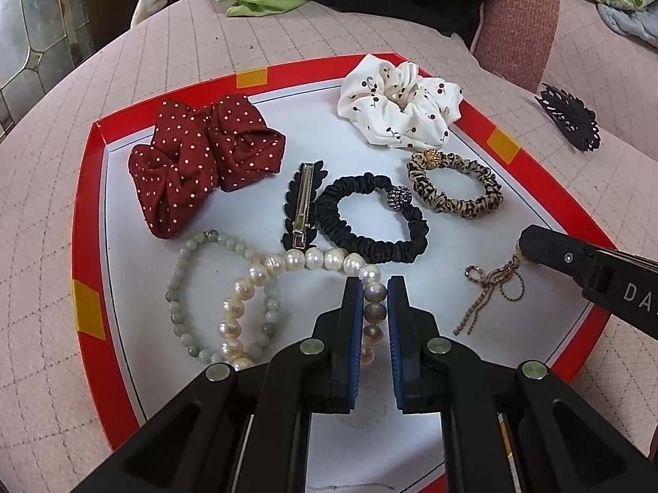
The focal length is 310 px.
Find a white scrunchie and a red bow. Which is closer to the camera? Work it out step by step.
White scrunchie: pixel (398, 108), depth ≈ 19.3 cm
Red bow: pixel (221, 144), depth ≈ 13.8 cm
Comparison: 13.8 < 19.3
Answer: red bow
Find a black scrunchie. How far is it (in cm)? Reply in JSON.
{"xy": [376, 252], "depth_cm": 14.4}
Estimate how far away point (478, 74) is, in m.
0.365
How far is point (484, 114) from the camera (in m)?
0.293
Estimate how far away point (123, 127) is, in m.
0.157
